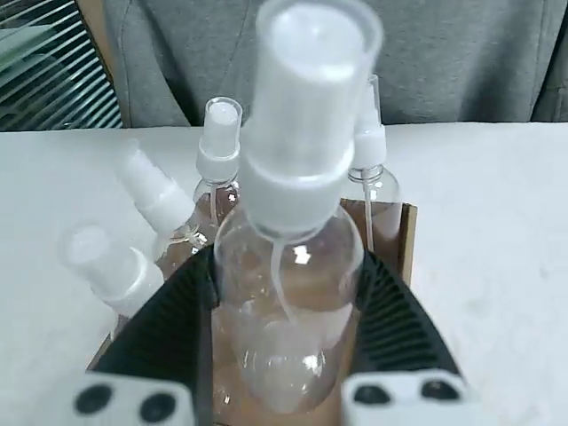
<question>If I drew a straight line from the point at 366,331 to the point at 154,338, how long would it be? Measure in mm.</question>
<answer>52 millimetres.</answer>
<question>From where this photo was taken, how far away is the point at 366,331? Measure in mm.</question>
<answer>102 millimetres.</answer>
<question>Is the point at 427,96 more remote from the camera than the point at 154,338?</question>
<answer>Yes.</answer>
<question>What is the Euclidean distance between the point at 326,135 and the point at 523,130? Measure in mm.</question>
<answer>390 millimetres.</answer>
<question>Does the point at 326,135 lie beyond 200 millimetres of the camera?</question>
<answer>No.</answer>
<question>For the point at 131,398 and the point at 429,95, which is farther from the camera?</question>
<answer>The point at 429,95.</answer>
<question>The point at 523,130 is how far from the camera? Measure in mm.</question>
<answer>394 millimetres.</answer>
